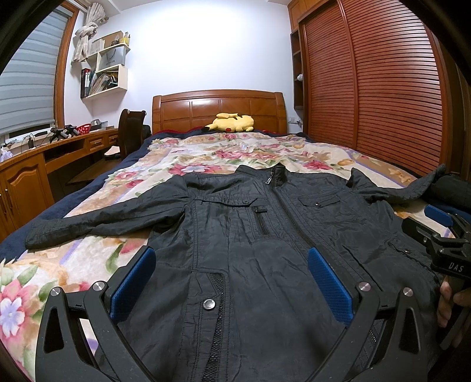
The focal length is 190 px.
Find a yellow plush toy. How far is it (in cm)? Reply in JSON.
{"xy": [232, 122], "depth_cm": 150.7}
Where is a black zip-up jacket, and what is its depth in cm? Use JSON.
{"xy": [265, 229], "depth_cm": 27.0}
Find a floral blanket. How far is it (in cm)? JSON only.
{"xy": [206, 159], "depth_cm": 78.7}
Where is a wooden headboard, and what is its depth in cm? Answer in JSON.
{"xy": [219, 109], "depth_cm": 162.4}
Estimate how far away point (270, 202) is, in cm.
34.6
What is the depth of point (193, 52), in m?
1.40
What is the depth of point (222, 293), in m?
0.17
